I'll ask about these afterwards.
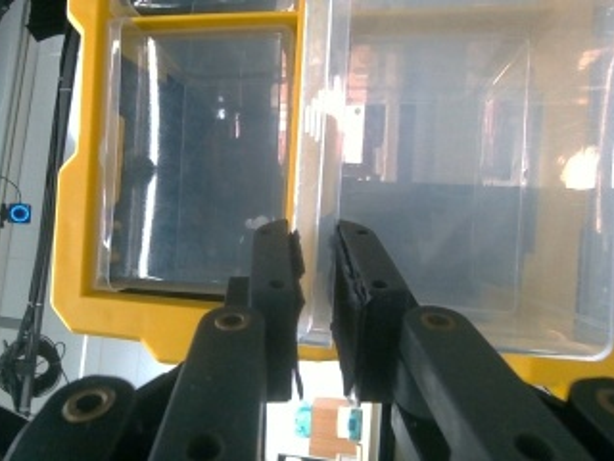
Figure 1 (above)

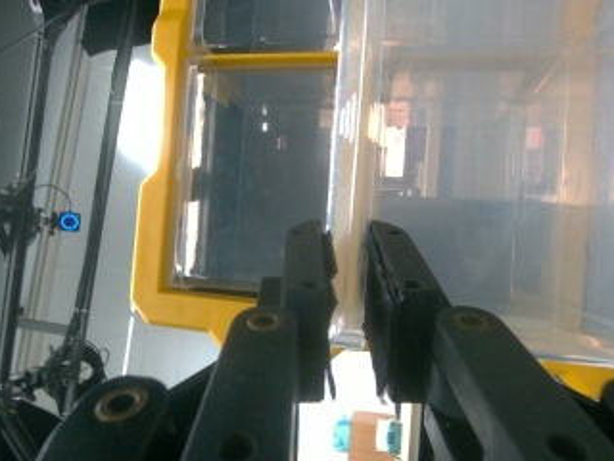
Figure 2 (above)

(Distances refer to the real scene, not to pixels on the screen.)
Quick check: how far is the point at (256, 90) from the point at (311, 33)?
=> 4.1cm
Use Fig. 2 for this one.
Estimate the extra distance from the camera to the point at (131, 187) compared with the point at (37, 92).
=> 67.6cm
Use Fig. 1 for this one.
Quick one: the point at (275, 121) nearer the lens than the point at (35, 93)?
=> yep
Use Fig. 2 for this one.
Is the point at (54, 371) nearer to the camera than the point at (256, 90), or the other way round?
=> the point at (256, 90)
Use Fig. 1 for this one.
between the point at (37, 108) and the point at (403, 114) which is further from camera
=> the point at (37, 108)
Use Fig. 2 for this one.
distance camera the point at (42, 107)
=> 182.9cm
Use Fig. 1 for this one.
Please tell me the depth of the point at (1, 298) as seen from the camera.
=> 231.3cm
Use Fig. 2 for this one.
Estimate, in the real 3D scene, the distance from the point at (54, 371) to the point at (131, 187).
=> 115.7cm
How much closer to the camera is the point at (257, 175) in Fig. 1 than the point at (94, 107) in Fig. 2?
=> 264.6cm
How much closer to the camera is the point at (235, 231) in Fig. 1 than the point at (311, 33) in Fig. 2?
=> 4.0cm
